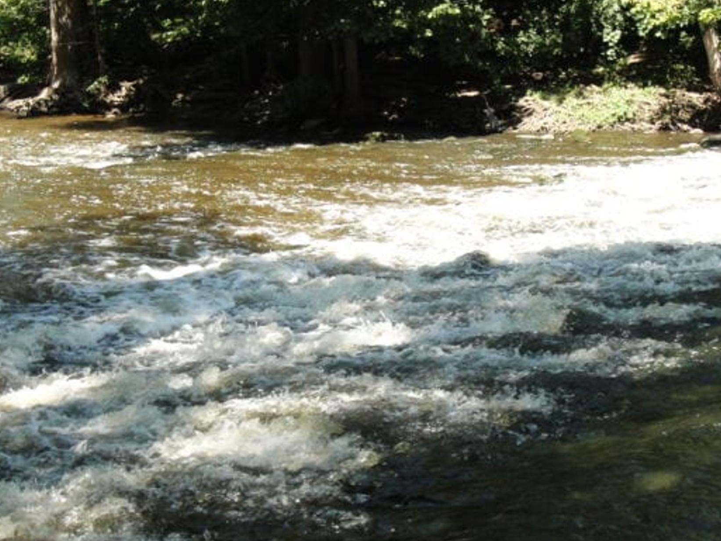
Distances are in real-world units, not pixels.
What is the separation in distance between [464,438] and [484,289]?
293 cm

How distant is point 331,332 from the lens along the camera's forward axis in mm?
7925

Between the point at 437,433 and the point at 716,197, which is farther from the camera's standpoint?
the point at 716,197

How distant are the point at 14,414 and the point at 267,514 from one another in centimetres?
197

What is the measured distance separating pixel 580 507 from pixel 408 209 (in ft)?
24.9

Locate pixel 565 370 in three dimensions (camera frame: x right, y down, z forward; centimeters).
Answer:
(119, 58, 712)

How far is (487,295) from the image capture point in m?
8.71

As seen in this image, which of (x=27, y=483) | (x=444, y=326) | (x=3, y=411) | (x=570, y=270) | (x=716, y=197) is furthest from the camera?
(x=716, y=197)

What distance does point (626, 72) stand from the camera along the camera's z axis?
21287 mm

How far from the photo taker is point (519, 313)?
26.9 feet

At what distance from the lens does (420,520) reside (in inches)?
203

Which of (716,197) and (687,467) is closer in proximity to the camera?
(687,467)

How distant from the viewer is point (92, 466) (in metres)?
5.78

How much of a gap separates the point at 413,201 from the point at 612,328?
17.7 feet

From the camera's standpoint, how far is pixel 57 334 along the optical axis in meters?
8.05

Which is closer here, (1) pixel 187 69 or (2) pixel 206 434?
(2) pixel 206 434

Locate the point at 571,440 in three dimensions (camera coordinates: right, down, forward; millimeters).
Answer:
(1034, 833, 6036)

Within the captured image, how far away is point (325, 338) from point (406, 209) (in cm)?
505

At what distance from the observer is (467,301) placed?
28.1 feet

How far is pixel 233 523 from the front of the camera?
5.16 meters

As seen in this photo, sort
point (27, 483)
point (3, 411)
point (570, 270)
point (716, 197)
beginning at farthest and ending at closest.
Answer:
point (716, 197), point (570, 270), point (3, 411), point (27, 483)

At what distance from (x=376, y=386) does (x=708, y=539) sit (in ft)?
7.79

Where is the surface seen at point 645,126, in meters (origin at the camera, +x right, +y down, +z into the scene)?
(4.44, -2.26, 19.21)
